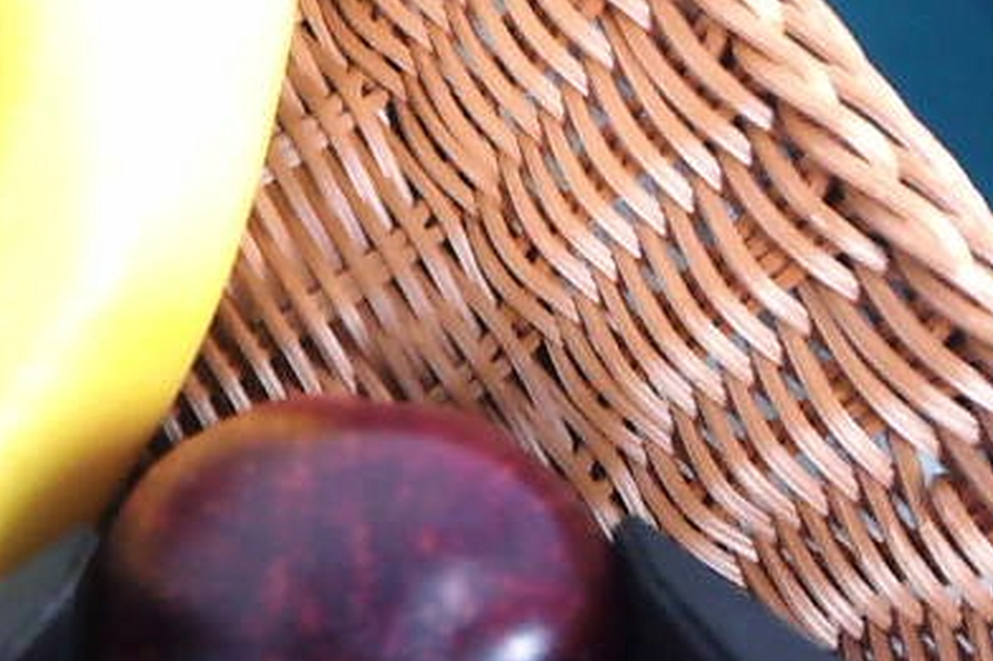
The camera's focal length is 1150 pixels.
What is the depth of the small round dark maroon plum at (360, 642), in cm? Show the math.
Real size ≈ 5.0 cm
Edges: (82, 642), (624, 642)
Size in the image = 624 − 82 = 542 px
Distance from the camera = focal length × real size ÷ size in the image = 1150 × 5.0 ÷ 542 = 10.6 cm
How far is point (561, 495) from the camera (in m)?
0.111
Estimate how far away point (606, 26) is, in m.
0.144
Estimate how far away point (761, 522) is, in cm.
15.5
